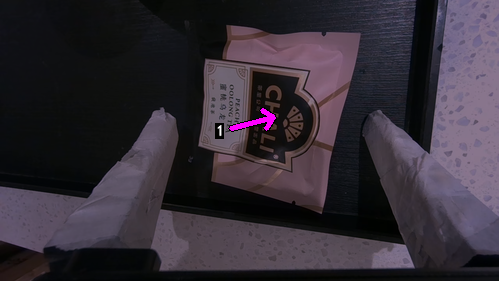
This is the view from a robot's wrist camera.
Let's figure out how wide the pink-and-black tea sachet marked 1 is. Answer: Just about 3.4 inches.
